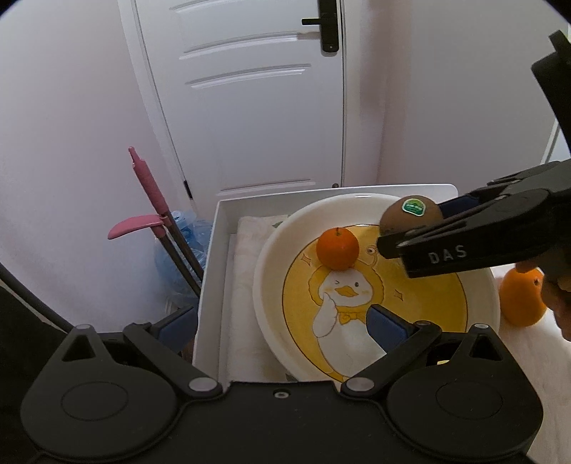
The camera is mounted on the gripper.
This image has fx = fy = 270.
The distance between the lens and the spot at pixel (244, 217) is 0.272 meters.
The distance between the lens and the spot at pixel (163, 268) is 0.822 meters.
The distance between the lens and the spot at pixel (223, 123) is 1.025 meters.
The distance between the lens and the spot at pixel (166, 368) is 0.065 meters.
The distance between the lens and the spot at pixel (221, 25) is 0.711 meters.
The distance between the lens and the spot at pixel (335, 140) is 1.113 meters.
